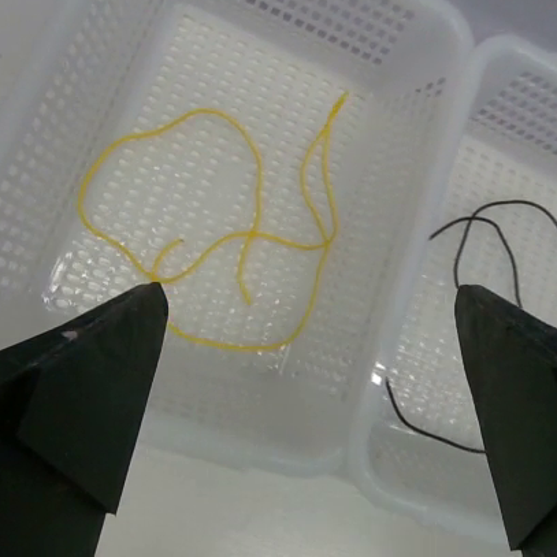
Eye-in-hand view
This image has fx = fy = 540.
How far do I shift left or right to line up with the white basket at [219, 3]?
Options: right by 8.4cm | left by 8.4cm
left by 8.4cm
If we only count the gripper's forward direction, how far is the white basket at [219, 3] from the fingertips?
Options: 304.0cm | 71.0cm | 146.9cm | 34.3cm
34.3cm
